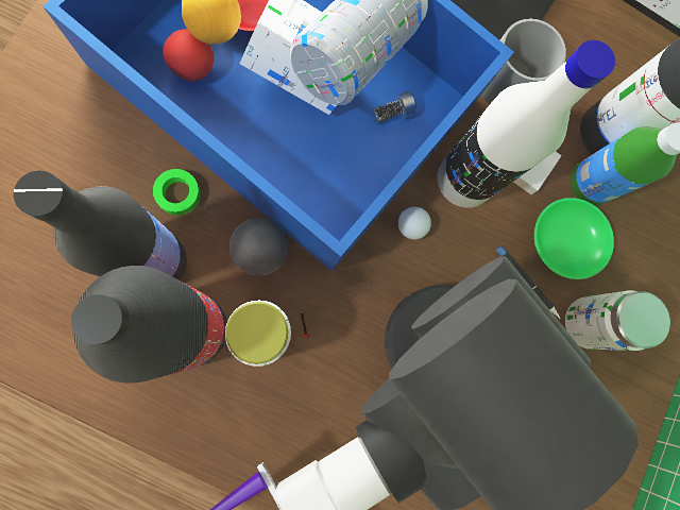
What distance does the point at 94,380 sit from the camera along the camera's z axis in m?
0.617

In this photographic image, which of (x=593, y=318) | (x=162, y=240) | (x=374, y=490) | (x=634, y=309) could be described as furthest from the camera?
(x=593, y=318)

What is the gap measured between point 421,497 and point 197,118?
0.529 m

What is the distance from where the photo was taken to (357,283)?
2.171 feet

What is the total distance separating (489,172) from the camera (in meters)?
0.561

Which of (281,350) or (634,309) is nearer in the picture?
(281,350)

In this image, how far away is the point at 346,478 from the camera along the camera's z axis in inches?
19.03

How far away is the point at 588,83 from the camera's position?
0.406 metres

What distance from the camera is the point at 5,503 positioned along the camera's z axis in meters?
1.386

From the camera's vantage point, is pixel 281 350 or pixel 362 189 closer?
pixel 281 350

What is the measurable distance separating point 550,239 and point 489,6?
1.059 feet

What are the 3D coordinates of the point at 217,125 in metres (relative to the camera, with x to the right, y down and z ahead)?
(-0.153, -0.161, 0.674)

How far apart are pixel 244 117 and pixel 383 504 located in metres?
0.493

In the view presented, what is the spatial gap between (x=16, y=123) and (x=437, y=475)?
2.033 ft

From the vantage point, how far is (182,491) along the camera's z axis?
142.8cm

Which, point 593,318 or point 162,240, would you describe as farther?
point 593,318

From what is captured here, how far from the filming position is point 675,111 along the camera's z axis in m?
0.569

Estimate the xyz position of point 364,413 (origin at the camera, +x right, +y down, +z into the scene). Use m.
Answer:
(0.023, 0.148, 0.505)

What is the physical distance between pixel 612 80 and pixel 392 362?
0.491m

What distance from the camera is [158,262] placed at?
0.530 m

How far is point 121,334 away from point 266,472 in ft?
0.777

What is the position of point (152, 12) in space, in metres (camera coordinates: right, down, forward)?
(-0.239, -0.309, 0.690)

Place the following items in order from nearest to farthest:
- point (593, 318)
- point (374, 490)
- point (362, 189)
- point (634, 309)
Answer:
point (374, 490) < point (634, 309) < point (593, 318) < point (362, 189)
